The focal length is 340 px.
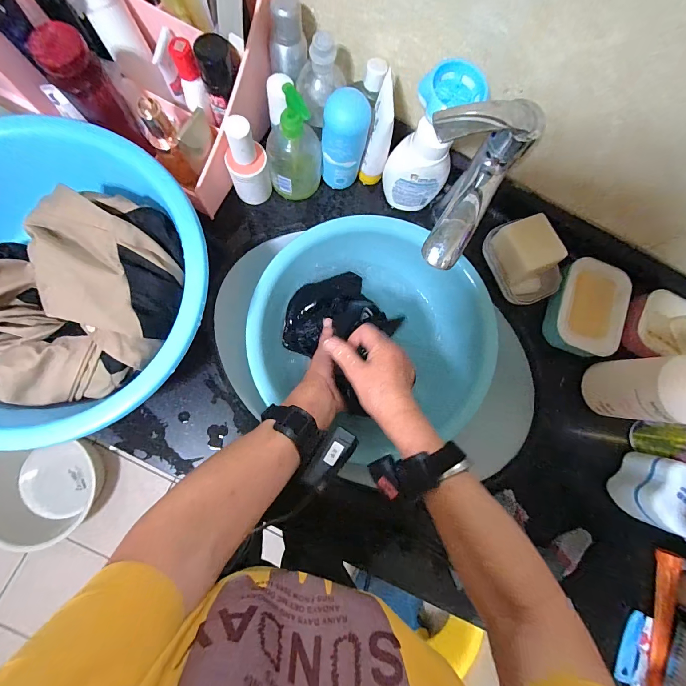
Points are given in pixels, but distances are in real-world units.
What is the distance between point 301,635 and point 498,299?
1.558 feet

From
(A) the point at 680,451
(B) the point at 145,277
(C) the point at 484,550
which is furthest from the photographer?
(A) the point at 680,451

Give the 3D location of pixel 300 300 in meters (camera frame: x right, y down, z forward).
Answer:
(-0.069, -0.069, 0.544)

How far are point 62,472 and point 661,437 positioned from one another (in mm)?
1571

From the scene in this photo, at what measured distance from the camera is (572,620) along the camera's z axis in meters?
0.26

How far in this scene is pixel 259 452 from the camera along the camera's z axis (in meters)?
0.31

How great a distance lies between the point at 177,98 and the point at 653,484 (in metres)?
0.76

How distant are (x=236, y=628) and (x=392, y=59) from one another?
551 mm

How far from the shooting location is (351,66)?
42.1cm

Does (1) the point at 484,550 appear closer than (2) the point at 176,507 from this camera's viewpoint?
No

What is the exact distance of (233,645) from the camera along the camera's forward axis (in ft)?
0.65

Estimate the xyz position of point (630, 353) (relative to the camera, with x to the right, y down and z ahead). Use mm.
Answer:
(421, 16, 499)

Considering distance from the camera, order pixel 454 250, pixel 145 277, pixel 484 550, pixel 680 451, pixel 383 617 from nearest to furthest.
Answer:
pixel 383 617
pixel 484 550
pixel 145 277
pixel 454 250
pixel 680 451

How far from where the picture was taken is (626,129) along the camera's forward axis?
344 mm

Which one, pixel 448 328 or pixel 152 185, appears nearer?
pixel 152 185

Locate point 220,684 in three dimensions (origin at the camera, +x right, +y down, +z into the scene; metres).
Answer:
(-0.064, 0.177, 0.175)

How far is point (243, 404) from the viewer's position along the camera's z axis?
45.5 cm

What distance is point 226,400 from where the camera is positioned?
1.466ft

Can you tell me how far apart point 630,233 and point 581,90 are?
0.688 feet

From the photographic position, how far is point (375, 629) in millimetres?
238

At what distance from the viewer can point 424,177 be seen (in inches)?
16.99

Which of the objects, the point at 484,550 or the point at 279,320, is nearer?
the point at 484,550

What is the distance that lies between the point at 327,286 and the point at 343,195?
138 millimetres
